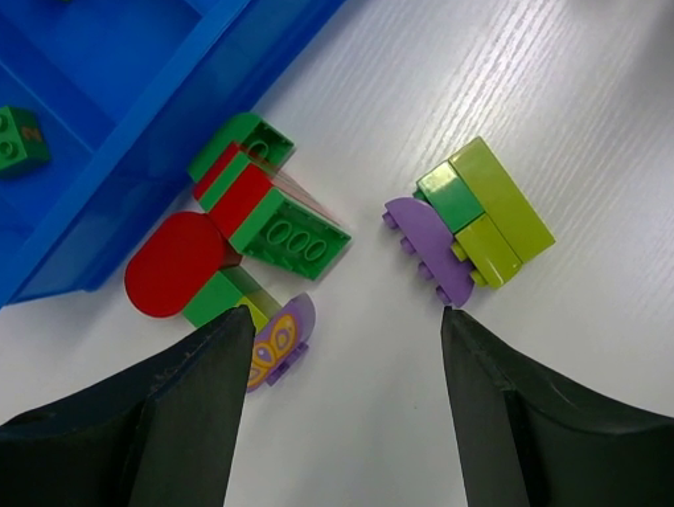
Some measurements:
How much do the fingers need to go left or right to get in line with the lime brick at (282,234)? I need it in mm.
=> 32 mm left
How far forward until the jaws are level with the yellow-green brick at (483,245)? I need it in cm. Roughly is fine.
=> Approximately 8 cm
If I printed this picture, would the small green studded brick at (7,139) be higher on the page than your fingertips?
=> Yes
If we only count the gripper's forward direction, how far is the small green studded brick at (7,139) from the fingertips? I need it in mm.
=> Approximately 155 mm
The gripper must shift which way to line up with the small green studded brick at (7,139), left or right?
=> Left
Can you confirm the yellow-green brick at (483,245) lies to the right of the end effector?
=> Yes
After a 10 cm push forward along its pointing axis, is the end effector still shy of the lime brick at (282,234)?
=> No
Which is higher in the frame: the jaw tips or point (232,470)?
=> The jaw tips
